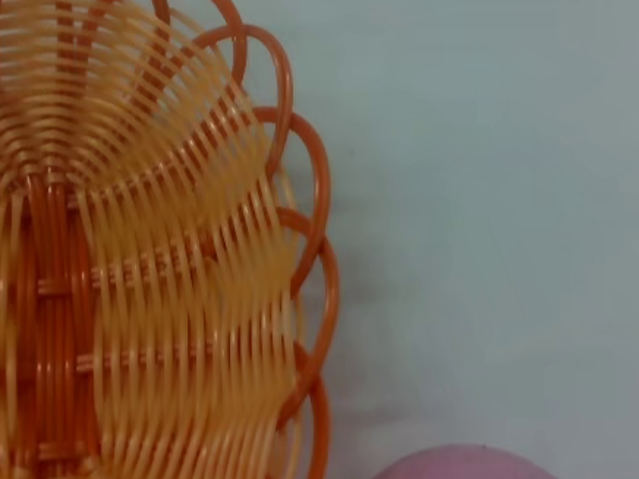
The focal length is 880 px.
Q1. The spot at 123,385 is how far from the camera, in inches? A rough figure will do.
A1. about 8 in

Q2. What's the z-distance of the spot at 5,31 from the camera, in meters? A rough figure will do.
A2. about 0.23 m

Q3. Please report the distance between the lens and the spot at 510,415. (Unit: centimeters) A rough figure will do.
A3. about 23 cm

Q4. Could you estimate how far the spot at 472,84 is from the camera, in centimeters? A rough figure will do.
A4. about 27 cm

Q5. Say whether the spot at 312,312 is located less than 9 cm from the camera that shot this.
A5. no

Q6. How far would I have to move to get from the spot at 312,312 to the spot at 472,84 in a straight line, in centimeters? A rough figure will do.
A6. about 9 cm

